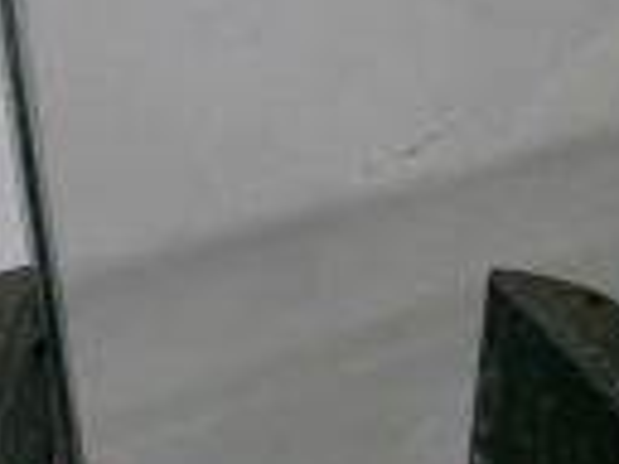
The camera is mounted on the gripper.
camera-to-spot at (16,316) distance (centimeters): 9.3
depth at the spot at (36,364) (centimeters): 9.6
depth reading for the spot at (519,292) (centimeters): 10.6
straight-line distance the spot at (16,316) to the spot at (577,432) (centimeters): 5.0
